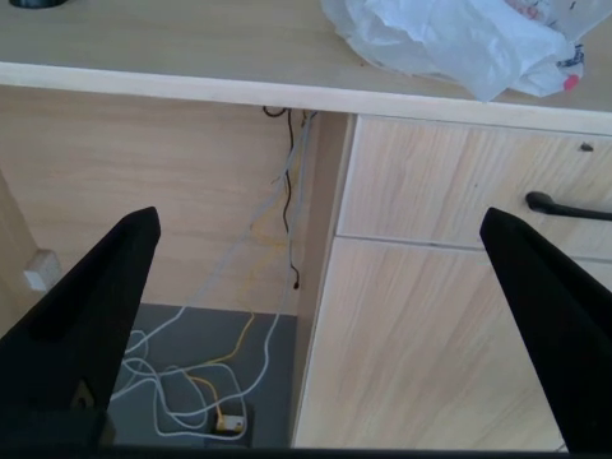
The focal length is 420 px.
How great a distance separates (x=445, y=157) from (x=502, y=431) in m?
0.567

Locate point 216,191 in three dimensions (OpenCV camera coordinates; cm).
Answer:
(-21.0, -8.7, 98.5)

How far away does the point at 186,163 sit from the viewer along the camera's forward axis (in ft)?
3.078

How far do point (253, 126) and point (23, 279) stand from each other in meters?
0.759

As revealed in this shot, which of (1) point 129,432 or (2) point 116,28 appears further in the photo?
(1) point 129,432

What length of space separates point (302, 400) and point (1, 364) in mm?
650

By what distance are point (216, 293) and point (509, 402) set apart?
2.756ft

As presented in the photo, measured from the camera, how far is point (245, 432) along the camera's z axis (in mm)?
1050

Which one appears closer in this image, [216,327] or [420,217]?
[420,217]

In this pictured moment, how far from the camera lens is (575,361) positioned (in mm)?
89

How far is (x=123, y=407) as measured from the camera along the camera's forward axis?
3.559 feet

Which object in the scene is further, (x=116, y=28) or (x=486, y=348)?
(x=486, y=348)

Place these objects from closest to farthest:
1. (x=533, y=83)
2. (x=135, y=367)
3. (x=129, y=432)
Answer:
(x=533, y=83)
(x=129, y=432)
(x=135, y=367)

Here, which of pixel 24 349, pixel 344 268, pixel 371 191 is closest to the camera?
pixel 24 349

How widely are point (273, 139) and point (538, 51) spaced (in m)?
0.673

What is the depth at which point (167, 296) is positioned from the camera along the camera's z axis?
1.261 metres

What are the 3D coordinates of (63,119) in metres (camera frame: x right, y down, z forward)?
(-0.514, -0.234, 0.874)

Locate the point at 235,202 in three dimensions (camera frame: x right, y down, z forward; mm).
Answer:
(-168, -64, 1002)

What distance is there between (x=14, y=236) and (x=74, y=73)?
2.996 feet

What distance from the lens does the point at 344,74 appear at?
13.42 inches

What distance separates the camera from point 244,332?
1232 millimetres

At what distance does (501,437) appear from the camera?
715 mm

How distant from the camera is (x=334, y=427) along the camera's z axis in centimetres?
72.2
